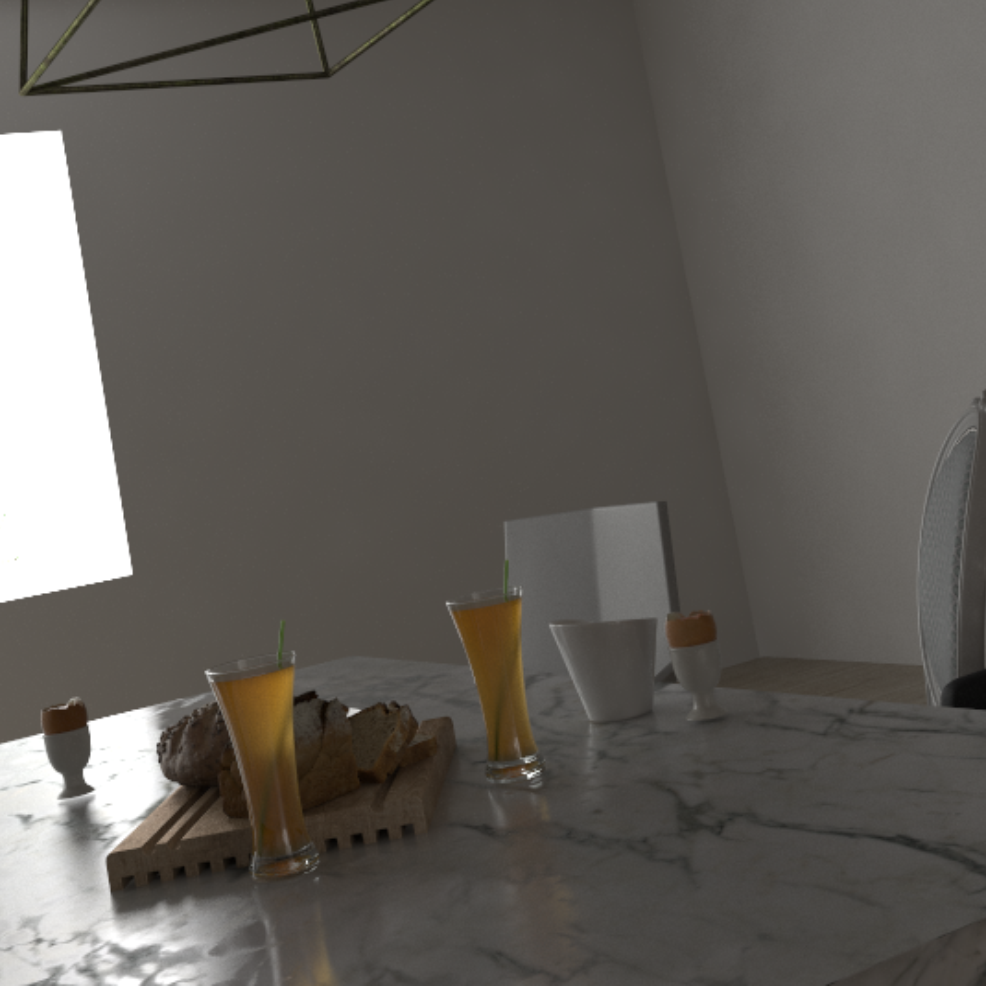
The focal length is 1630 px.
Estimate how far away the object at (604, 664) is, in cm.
170.4
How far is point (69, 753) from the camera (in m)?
1.760
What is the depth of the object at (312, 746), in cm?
138.7
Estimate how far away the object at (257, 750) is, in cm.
127.4
